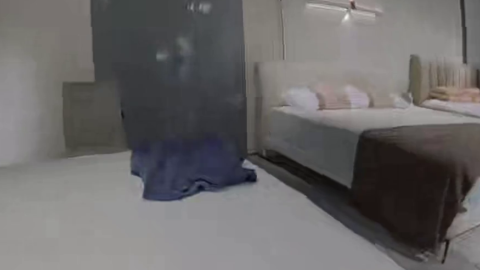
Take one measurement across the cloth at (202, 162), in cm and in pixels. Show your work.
Physical size ≈ 32.2 cm
Endpoints: (139, 177), (239, 154)
Apparent size = sqrt((239 - 139)^2 + (177 - 154)^2) = 103 px
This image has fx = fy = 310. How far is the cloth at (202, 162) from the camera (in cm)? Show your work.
Distance = focal length * physical size / apparent size = 310 * 32.2 / 103 = 96.9 cm
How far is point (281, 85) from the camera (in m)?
2.87
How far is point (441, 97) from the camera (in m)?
3.33
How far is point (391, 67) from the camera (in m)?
3.37
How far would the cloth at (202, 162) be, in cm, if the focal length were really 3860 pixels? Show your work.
Distance = focal length * physical size / apparent size = 3860 * 32.2 / 103 = 1206.7 cm
